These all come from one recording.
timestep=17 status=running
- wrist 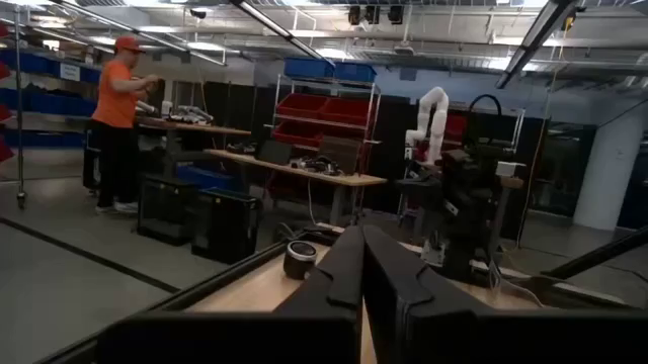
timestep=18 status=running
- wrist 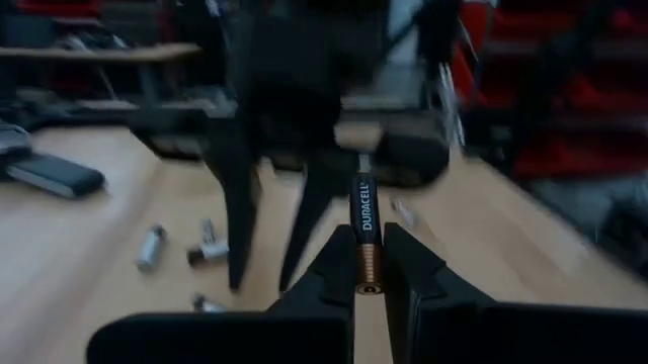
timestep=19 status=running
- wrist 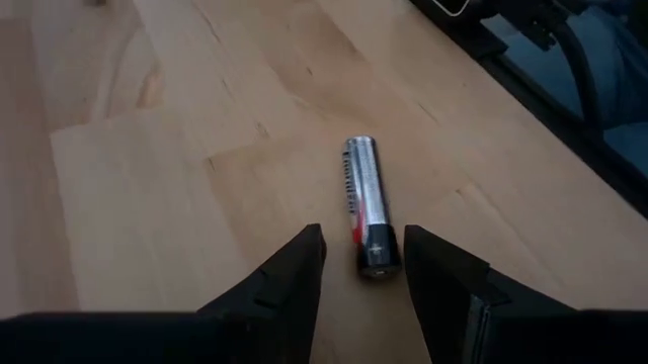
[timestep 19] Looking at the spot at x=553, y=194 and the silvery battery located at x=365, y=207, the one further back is the spot at x=553, y=194.
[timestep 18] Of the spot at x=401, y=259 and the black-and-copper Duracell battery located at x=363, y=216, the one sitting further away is the black-and-copper Duracell battery located at x=363, y=216.
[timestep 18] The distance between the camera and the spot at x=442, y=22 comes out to 0.58 meters.
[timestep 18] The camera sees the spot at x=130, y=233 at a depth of 0.32 meters.
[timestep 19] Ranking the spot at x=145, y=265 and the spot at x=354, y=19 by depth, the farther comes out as the spot at x=354, y=19.
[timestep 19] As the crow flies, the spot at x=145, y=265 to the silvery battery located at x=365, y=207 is 0.07 meters.
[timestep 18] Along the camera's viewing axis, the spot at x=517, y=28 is 1.27 meters out.
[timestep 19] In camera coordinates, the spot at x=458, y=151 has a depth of 0.14 meters.
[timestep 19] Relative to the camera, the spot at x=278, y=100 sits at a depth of 0.14 meters.
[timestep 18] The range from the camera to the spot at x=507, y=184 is 0.44 meters.
